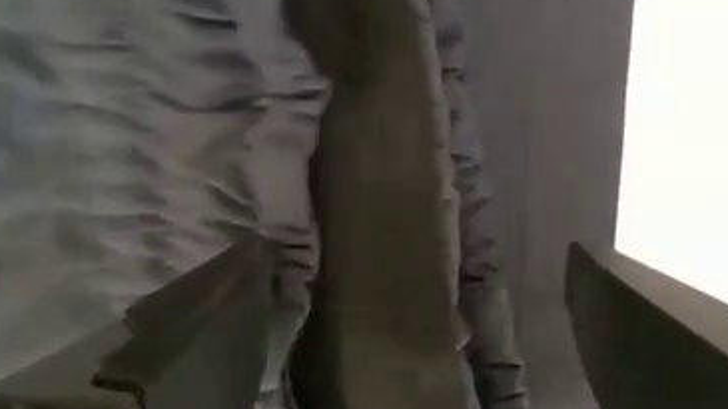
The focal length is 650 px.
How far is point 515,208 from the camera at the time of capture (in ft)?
0.45

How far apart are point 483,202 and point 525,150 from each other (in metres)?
0.01

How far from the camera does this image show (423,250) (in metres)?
0.12

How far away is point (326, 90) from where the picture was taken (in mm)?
122

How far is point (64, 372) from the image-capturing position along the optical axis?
0.06 meters

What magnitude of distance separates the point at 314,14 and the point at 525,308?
2.99 inches

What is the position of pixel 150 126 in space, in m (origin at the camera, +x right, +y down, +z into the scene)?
(-0.043, -0.016, 0.130)

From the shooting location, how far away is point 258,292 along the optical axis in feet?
0.30

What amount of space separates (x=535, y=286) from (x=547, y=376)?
20 mm

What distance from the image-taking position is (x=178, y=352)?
67mm

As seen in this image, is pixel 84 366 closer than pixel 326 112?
Yes

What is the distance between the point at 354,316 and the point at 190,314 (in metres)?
0.06

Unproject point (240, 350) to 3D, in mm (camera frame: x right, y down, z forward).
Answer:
(-16, 19, 85)

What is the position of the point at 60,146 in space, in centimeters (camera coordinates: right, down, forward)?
(-6.4, -1.2, 13.5)

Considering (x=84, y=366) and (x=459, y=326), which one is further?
(x=459, y=326)

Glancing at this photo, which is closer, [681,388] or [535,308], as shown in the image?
[681,388]

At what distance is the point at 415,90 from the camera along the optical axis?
11.9cm

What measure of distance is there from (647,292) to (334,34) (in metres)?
0.07

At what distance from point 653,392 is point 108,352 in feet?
0.21

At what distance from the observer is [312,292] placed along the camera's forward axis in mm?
130

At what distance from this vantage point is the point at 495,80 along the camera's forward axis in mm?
128
